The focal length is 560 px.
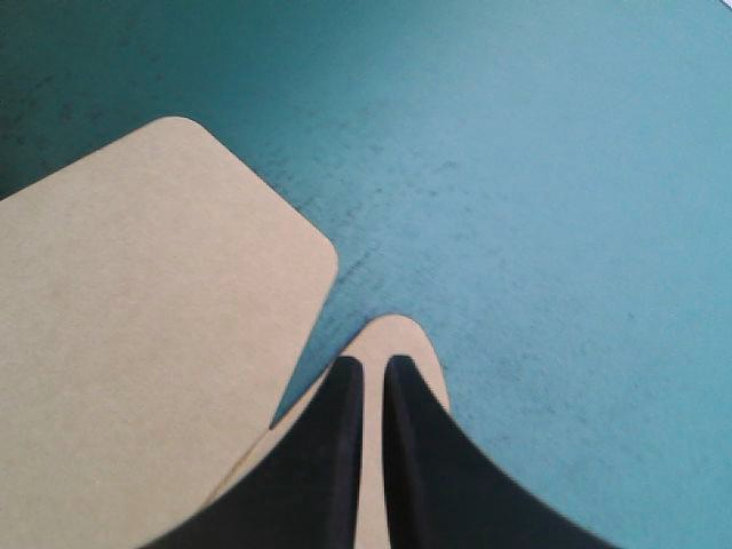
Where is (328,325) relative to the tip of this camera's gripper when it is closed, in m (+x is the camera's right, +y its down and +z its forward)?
(-0.021, 0.012, 0.195)

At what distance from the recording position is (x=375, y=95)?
33.7cm

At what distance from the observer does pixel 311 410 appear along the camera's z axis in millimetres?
94

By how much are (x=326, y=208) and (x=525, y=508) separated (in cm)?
26.6

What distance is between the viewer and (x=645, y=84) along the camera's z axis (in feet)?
1.189

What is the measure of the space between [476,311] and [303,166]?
131 mm

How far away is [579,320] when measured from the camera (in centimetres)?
33.7

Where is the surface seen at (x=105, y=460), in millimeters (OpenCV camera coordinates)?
(-132, 108, 291)

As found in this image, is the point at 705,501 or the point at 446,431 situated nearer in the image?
the point at 446,431

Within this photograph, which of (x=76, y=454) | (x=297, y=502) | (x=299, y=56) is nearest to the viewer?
(x=297, y=502)

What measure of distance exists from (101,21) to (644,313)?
0.358m

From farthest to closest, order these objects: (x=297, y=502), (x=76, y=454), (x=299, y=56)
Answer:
(x=299, y=56)
(x=76, y=454)
(x=297, y=502)

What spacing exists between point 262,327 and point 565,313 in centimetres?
17.7

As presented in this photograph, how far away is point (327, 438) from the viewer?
85 millimetres

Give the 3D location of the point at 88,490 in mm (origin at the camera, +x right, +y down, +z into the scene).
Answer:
(-139, 123, 288)

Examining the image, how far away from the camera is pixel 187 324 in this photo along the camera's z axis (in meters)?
0.303

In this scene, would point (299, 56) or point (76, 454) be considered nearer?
point (76, 454)

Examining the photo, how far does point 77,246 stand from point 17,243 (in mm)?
29

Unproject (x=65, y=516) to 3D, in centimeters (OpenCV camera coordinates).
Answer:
(-15.0, 13.5, 28.5)

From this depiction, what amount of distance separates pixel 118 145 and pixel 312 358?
0.158 m

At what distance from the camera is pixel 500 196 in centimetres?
34.0

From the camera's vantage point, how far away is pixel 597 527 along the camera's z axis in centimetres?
32.3

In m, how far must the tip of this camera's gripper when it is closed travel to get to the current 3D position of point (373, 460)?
0.207

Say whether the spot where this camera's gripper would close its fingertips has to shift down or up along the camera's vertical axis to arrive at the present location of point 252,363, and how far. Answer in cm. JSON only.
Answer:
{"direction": "down", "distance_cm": 3.1}

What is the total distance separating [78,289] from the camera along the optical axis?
298mm

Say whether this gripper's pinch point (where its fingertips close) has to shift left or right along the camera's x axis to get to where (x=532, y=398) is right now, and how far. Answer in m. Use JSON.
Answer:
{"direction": "right", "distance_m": 0.095}
